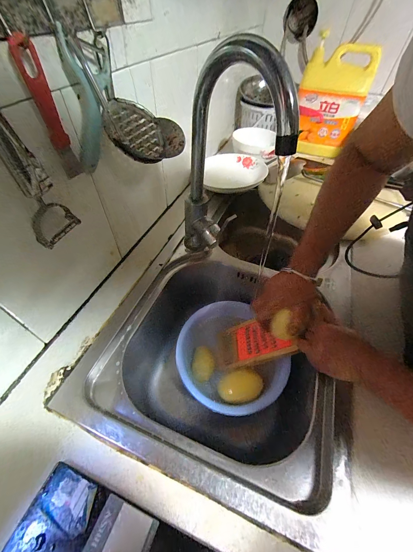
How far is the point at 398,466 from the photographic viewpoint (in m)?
0.272

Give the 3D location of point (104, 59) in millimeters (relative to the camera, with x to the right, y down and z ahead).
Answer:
(-120, -254, 274)

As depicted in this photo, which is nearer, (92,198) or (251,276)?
(92,198)

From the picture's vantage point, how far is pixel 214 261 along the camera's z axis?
0.505 meters

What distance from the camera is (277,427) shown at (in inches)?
17.34

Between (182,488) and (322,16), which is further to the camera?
(322,16)

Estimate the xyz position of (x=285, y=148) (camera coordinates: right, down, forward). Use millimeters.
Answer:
(82, -132, 241)

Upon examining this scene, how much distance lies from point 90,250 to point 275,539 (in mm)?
424

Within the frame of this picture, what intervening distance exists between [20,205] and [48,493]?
30.5 centimetres

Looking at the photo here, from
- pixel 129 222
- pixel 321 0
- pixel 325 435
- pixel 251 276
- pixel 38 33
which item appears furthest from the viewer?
pixel 321 0

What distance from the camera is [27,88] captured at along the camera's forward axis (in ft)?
0.749

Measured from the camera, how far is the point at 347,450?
28.5 centimetres

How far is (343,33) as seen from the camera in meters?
0.719

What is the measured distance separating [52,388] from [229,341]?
32.5 cm

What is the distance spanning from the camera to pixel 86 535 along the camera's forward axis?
22.7 centimetres

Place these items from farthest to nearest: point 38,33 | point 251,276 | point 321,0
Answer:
point 321,0 → point 251,276 → point 38,33

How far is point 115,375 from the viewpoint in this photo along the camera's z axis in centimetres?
34.8

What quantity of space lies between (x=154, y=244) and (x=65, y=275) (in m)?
0.379

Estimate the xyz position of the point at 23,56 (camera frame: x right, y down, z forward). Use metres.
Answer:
(-0.167, -0.200, 0.213)

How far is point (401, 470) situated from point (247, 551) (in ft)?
0.641

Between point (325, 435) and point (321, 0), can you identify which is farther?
point (321, 0)

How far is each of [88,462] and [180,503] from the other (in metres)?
0.112

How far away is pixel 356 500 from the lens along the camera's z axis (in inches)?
9.98
